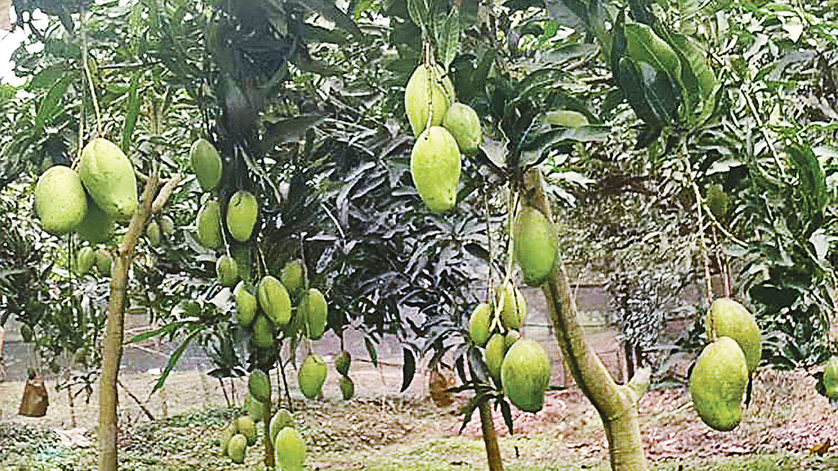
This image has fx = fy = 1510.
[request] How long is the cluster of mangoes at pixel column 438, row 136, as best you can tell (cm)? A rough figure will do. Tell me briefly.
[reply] Approximately 19 cm.
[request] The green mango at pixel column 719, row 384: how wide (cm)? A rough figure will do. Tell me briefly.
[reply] Something like 7 cm.
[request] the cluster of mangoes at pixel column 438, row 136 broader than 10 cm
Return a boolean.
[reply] False
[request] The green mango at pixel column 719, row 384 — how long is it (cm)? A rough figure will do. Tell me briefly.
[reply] About 12 cm, I think.
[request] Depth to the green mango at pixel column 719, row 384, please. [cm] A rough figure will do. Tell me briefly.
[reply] Roughly 193 cm.
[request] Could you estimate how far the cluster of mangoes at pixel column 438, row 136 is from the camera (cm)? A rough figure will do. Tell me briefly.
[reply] Roughly 191 cm.
